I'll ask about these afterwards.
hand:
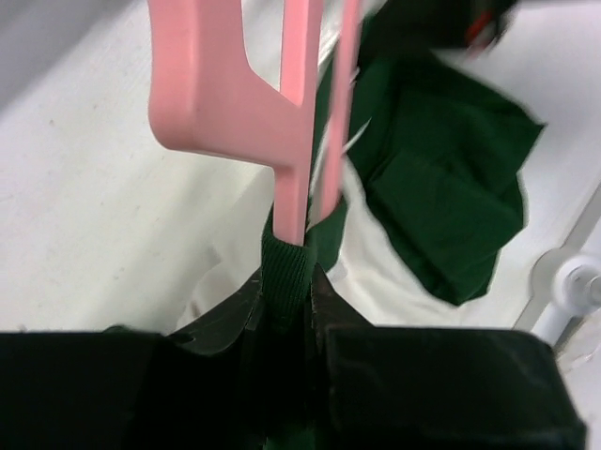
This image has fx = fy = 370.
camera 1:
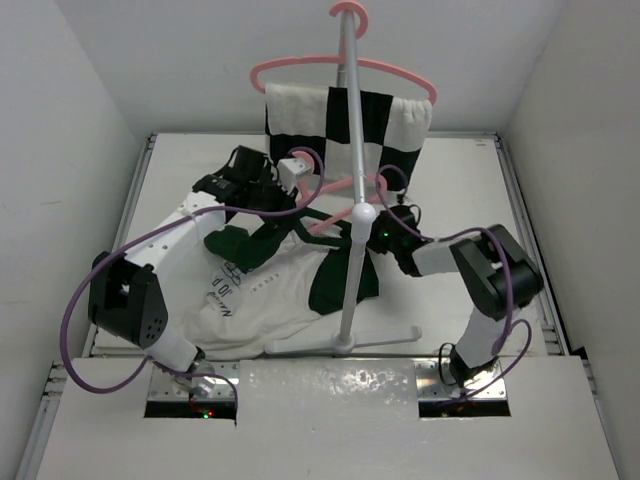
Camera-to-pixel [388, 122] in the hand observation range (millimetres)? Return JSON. {"value_mm": 300}
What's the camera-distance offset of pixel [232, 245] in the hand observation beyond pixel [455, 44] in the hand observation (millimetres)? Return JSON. {"value_mm": 62}
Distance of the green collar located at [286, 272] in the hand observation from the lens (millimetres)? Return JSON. {"value_mm": 104}
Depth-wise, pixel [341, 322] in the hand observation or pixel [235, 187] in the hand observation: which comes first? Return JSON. {"value": "pixel [341, 322] in the hand observation"}
